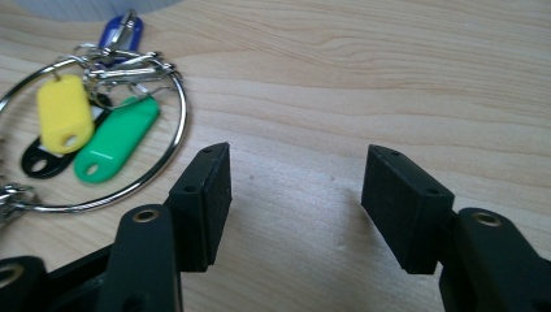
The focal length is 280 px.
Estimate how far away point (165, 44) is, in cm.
16.0
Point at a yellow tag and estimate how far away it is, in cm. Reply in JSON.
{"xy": [61, 100], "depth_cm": 13.1}
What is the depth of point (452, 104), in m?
0.137
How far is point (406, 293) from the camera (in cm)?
9.7
